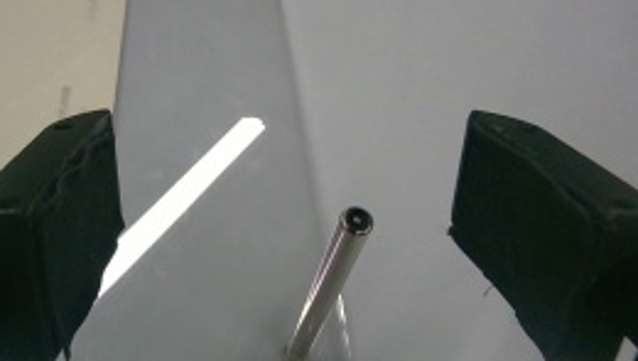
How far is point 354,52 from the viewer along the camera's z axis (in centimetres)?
23.4

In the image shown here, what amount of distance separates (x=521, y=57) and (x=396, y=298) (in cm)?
14.2

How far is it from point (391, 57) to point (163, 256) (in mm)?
134

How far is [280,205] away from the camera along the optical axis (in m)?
0.178

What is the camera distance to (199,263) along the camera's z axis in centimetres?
16.0

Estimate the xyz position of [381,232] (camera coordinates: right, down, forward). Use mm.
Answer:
(20, 17, 178)

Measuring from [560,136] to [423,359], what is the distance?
0.380 ft

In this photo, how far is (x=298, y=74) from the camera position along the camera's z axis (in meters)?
0.219

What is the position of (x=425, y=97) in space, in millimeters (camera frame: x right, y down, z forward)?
(43, -34, 223)

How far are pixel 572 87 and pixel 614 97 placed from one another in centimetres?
1.8

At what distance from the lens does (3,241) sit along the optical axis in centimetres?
6.7

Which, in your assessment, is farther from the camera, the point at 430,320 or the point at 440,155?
the point at 440,155

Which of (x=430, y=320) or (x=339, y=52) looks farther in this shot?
(x=339, y=52)

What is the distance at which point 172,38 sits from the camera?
221 mm

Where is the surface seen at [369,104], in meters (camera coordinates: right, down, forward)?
(0.019, -0.030, 0.215)

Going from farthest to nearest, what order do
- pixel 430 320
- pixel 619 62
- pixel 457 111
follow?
pixel 619 62
pixel 457 111
pixel 430 320

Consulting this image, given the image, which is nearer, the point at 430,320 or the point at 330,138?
the point at 430,320

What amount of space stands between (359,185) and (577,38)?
5.94 inches

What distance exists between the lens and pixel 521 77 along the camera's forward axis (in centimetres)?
24.1

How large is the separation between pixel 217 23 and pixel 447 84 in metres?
0.103

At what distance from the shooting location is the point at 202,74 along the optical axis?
0.210m

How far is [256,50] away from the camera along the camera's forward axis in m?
0.224

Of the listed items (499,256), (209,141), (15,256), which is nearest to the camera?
(15,256)
